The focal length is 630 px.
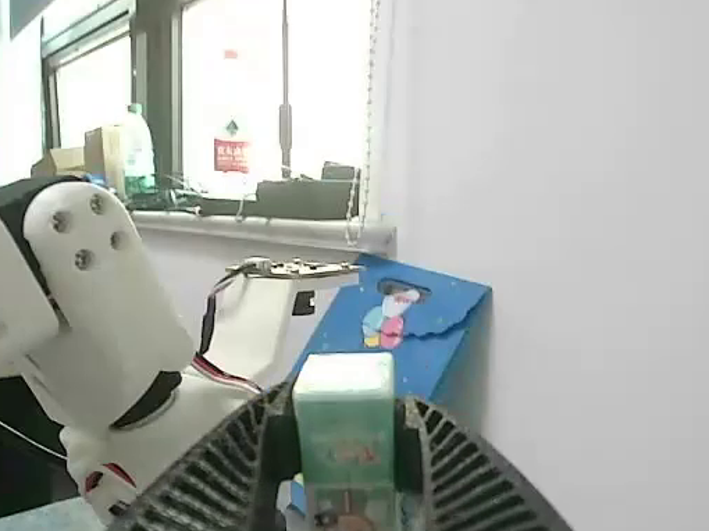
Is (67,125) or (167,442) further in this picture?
(67,125)

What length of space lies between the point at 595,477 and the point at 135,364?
0.46m

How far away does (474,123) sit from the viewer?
62.2 cm

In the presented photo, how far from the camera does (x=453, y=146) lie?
64.1cm

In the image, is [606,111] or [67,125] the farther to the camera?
[67,125]

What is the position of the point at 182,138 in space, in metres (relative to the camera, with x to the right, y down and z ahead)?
(-0.389, -0.289, 1.468)

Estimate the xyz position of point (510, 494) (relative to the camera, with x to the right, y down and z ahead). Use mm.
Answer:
(23, 34, 91)

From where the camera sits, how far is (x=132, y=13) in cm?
156.7

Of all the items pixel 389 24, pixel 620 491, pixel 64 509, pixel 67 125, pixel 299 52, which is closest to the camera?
pixel 620 491

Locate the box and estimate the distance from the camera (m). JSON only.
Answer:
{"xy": [388, 324], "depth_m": 0.649}

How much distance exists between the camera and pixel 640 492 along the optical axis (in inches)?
19.29

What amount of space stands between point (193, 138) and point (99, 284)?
1338 mm

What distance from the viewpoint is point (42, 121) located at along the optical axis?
2259 mm

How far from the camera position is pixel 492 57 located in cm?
60.6

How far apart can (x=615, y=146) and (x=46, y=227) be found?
1.526 ft

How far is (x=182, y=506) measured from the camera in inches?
3.55

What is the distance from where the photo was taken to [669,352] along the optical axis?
0.47m

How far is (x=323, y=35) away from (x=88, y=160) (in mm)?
846
